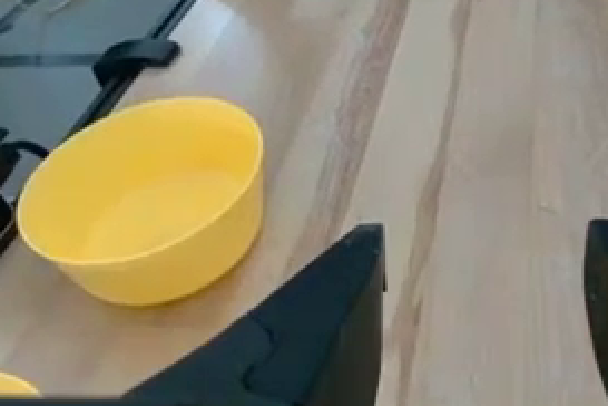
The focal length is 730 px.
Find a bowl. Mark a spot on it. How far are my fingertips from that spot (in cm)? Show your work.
Where the fingertips would meet: at (478, 250), depth ≈ 10.9 cm
Bowl: at (141, 201), depth ≈ 39.5 cm
Forward = object depth - fingertip depth = 39.5 - 10.9 = 28.6 cm
Right of the fingertips ≈ -15.7 cm
Down from the fingertips ≈ 2.2 cm
Straight-line distance = √(forward² + right² + down²) = √(28.6² + (-15.7)² + 2.2²) = 32.7 cm
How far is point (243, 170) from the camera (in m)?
0.38
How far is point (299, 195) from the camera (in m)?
0.39
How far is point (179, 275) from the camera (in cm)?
32.6
